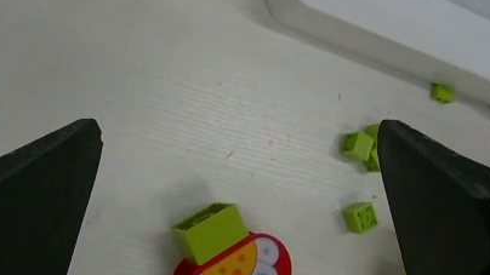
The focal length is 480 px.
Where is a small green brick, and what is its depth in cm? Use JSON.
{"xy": [359, 216], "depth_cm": 30.7}
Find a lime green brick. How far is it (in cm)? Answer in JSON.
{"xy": [216, 228], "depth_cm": 24.9}
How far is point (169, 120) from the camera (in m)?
0.283
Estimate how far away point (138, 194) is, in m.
0.267
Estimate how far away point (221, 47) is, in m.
0.306
